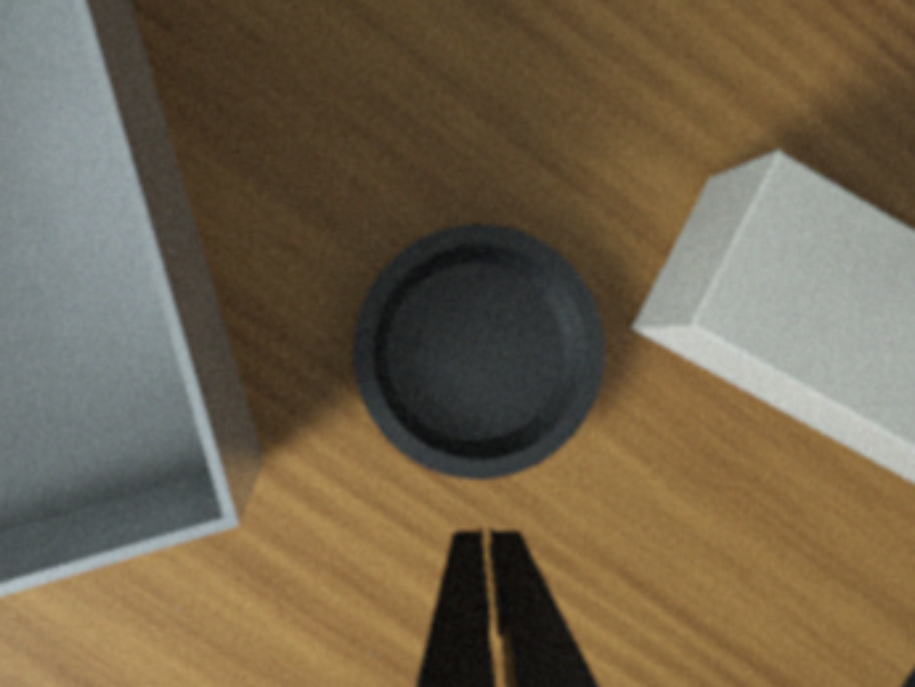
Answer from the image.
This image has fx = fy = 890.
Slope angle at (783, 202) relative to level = 0 degrees
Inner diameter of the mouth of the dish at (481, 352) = 2.1in
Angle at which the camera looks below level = 81 degrees
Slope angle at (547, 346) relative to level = 2 degrees
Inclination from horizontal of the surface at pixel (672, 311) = 90 degrees
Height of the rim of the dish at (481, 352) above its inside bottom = 0.3in
